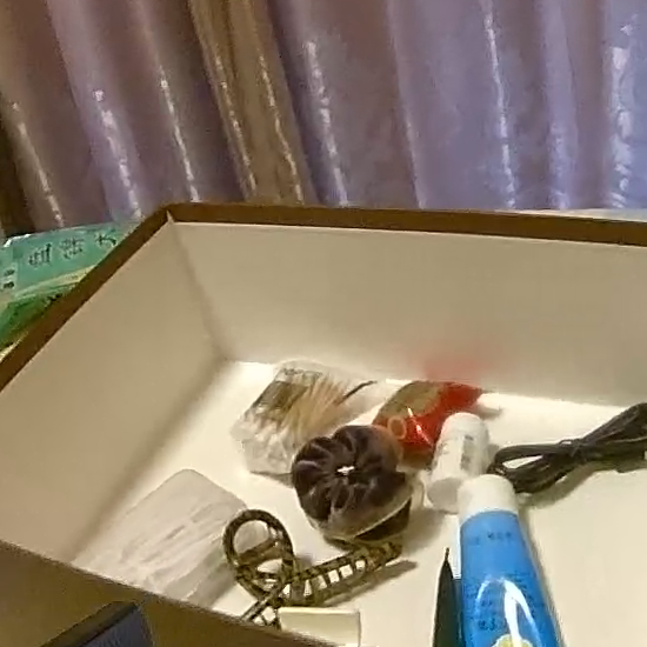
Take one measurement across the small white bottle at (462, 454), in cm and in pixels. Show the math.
Actual size ≈ 5.2 cm
Edges: (448, 512), (473, 413)
Size in the image = √((473 - 448)² + (512 - 413)²) = 102 px
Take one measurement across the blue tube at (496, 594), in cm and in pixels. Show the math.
Actual size ≈ 3.5 cm
Edges: (461, 604), (541, 583)
Size in the image = √((541 - 461)² + (604 - 583)²) = 83 px
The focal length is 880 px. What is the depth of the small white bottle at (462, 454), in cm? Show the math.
Distance from the camera = focal length · actual size / size in the image = 880 · 5.2 / 102 = 44.9 cm
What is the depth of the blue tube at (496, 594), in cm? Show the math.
Distance from the camera = focal length · actual size / size in the image = 880 · 3.5 / 83 = 37.1 cm
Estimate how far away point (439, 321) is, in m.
0.473
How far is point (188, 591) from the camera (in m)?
0.396
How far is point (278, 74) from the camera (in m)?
1.355
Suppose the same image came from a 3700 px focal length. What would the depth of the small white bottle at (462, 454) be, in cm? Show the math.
Distance from the camera = focal length · actual size / size in the image = 3700 · 5.2 / 102 = 188.6 cm
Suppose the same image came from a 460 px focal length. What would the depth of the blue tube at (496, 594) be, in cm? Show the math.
Distance from the camera = focal length · actual size / size in the image = 460 · 3.5 / 83 = 19.4 cm
